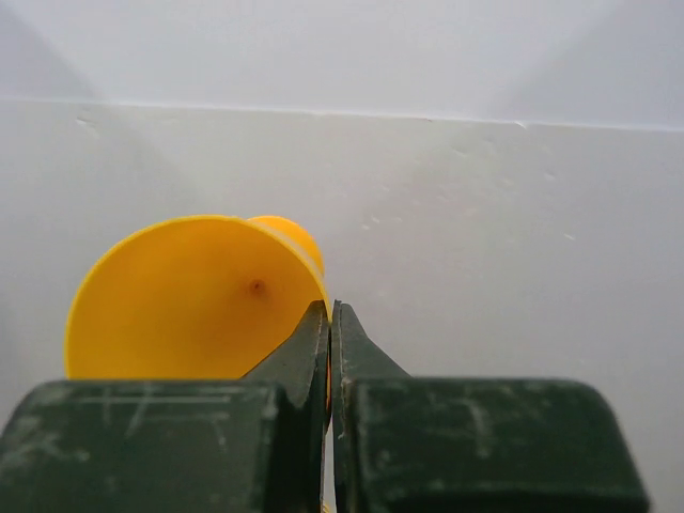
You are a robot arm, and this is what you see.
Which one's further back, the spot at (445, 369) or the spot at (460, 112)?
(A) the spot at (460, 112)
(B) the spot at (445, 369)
B
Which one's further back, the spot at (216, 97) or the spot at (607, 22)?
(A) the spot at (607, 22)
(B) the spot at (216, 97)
B
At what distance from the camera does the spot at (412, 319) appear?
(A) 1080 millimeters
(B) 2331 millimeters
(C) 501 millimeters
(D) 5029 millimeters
C
